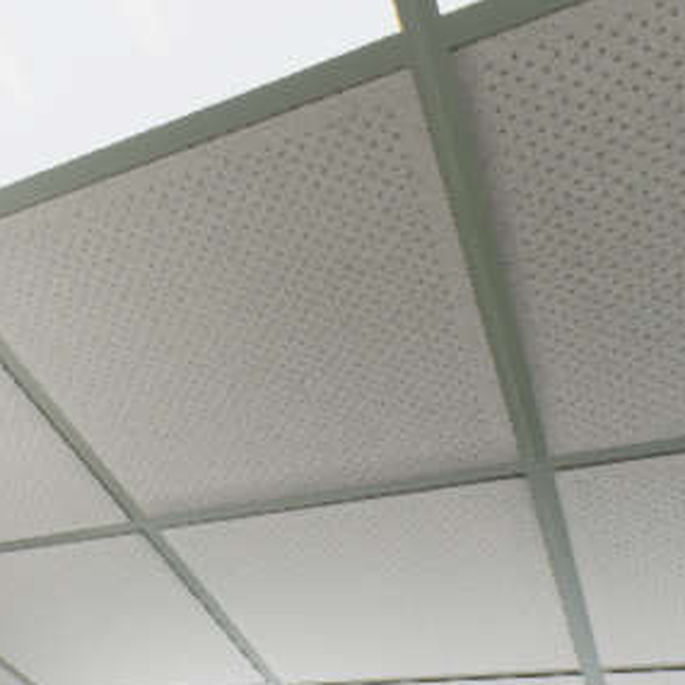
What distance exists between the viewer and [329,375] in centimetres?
163

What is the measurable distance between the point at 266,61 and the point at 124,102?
238 mm

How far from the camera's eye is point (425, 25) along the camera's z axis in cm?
118

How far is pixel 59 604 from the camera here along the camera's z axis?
2.35 metres

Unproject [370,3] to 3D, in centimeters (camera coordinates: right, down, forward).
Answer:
(3, -47, 114)

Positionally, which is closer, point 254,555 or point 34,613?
point 254,555

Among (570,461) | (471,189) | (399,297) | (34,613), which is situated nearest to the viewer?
(471,189)

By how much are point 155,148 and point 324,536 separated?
1.15 m

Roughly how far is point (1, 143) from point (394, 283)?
744 mm

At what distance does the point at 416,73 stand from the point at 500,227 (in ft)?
1.02

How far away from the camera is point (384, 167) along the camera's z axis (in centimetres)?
131

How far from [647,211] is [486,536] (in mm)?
946

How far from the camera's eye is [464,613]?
89.2 inches

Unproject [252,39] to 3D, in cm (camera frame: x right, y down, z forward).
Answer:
(-14, -45, 117)

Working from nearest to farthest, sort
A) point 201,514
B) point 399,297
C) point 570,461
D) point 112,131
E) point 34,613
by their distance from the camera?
point 112,131
point 399,297
point 570,461
point 201,514
point 34,613

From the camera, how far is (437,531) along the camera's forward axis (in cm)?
200

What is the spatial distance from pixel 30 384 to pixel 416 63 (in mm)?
1070

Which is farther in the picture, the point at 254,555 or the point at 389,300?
the point at 254,555

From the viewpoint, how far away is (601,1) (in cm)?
116

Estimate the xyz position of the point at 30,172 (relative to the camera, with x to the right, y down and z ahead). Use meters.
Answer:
(-0.56, -0.30, 1.30)

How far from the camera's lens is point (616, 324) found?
154 cm

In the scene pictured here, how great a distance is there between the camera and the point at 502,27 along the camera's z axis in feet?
3.89

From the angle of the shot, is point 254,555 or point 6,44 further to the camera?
point 254,555
